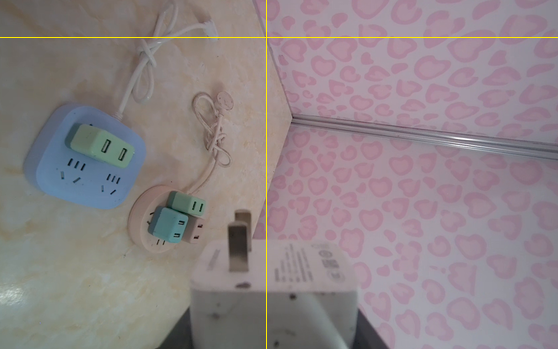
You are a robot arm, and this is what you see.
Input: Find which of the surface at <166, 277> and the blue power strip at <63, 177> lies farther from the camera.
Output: surface at <166, 277>
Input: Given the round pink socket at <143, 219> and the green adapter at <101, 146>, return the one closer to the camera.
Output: green adapter
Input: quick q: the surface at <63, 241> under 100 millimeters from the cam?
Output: no
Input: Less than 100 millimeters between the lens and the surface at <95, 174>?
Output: no
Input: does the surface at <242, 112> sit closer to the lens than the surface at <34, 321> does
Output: no
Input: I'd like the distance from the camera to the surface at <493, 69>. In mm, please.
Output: 532
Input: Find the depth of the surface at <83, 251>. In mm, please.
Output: 278
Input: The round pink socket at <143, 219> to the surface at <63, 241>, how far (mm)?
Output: 87
